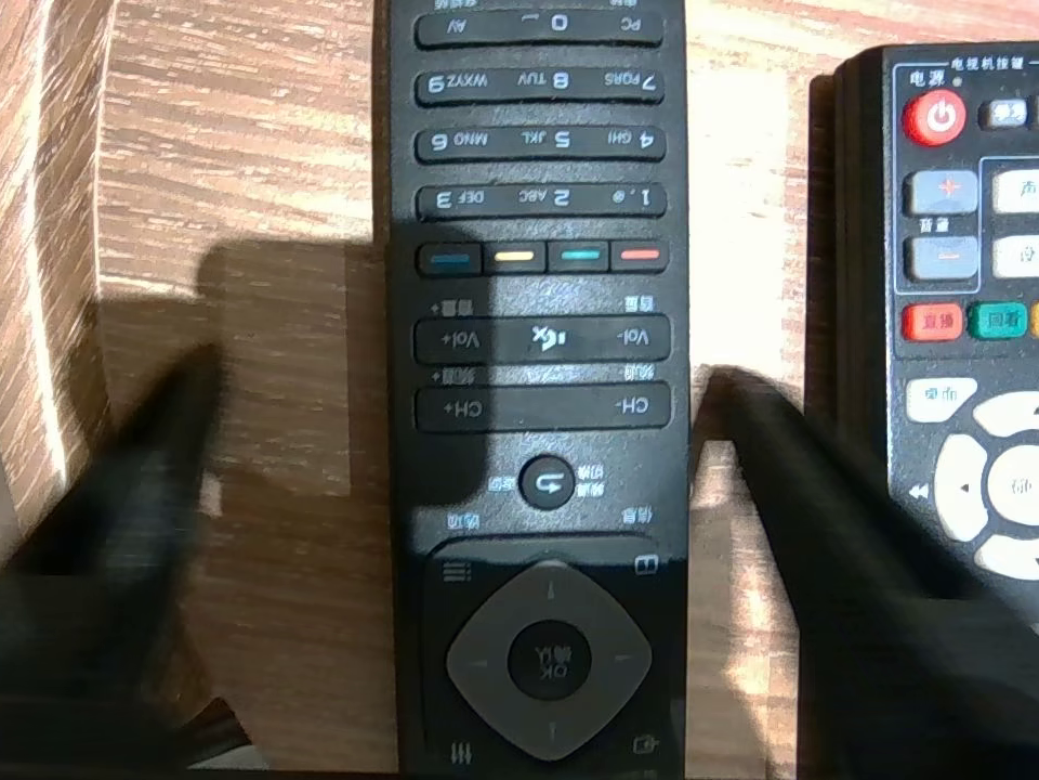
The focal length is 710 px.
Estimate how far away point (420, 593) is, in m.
0.112
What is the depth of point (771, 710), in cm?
13.5
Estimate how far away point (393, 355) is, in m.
0.113
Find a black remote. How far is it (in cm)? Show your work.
Position in the image: (535, 122)
Endpoints: (389, 391), (688, 388)
Apparent size = sqrt((688 - 389)^2 + (391 - 388)^2) = 299 px
Real size ≈ 4.8 cm
Depth = focal length * real size / apparent size = 710 * 4.8 / 299 = 11.4 cm
